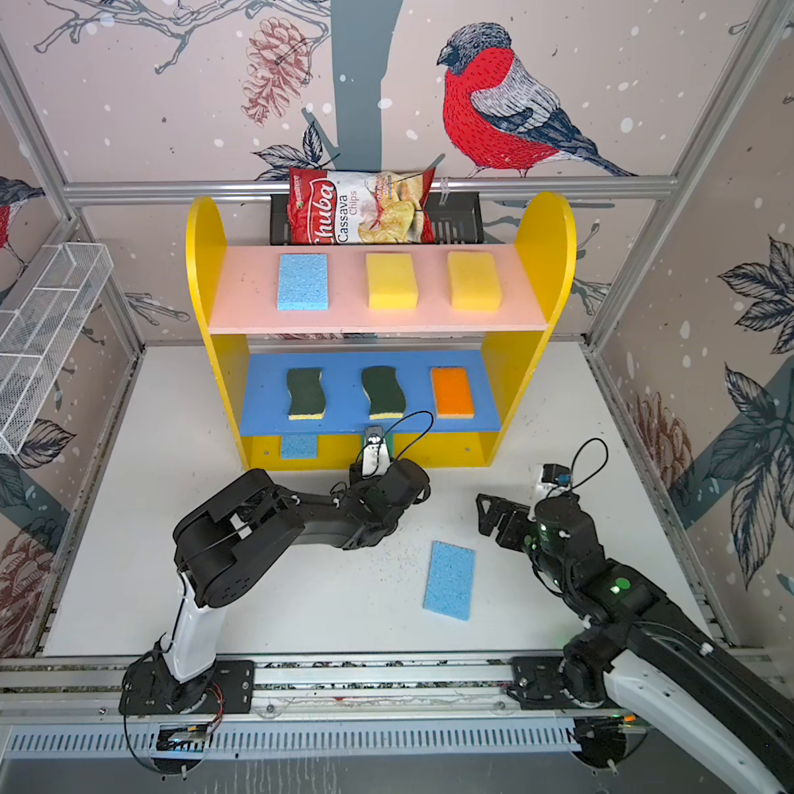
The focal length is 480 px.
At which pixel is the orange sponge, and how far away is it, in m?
(452, 388), 0.933 m
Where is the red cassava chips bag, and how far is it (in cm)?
(326, 207), 88.9 cm
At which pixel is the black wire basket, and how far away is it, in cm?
(455, 212), 95.6 cm
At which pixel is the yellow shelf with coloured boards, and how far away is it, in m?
(308, 349), 1.261 m
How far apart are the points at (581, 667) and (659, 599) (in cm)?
16.7
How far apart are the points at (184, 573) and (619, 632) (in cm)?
50.8
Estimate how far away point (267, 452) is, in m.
1.010
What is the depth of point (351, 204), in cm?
88.3
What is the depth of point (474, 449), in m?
1.017
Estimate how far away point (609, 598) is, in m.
0.572
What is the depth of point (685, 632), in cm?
52.6
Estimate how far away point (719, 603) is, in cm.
87.3
